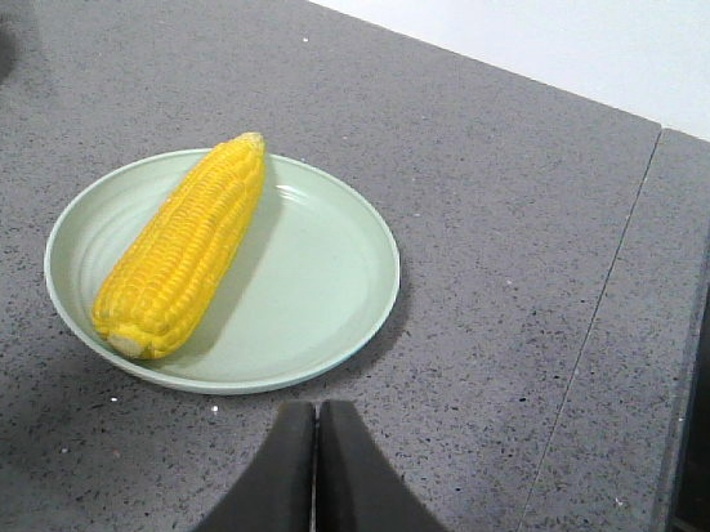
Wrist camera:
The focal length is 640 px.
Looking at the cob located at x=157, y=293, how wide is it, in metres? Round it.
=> 0.05 metres
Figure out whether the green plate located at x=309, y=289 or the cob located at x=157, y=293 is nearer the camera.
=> The cob
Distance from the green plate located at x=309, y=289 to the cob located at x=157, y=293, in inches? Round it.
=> 4 inches
